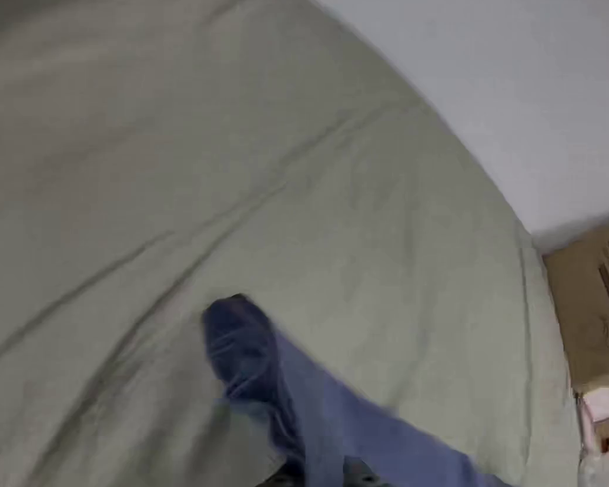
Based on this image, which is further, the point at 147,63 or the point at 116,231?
the point at 147,63

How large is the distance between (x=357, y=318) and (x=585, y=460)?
0.800m

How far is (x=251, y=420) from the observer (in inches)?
6.65

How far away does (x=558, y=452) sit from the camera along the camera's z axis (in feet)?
1.363

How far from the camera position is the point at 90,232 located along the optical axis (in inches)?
6.94

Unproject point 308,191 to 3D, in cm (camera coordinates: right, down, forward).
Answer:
(0.4, -5.0, 31.9)

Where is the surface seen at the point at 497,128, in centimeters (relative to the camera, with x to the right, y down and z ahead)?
(58.0, -39.1, 91.1)

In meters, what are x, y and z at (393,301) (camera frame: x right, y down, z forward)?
(0.086, 0.054, 0.312)

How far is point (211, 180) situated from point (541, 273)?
1.091 m

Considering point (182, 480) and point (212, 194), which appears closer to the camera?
point (182, 480)

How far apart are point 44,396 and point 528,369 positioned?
63.6 cm

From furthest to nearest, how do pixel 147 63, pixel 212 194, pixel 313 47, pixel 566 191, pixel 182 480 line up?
pixel 566 191
pixel 313 47
pixel 147 63
pixel 212 194
pixel 182 480

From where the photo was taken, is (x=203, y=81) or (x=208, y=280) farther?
(x=203, y=81)

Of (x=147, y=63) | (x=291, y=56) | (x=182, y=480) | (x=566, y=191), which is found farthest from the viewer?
(x=566, y=191)

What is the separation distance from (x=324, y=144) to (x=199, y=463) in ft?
1.134

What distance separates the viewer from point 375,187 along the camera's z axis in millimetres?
410

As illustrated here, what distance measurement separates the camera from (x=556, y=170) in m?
0.904

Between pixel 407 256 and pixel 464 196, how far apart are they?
398 millimetres

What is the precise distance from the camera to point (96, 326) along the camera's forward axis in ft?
0.498

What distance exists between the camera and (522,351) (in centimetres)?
47.9

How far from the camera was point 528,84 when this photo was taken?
791 millimetres

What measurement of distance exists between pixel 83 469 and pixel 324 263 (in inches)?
8.92

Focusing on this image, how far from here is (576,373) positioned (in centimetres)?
69.2
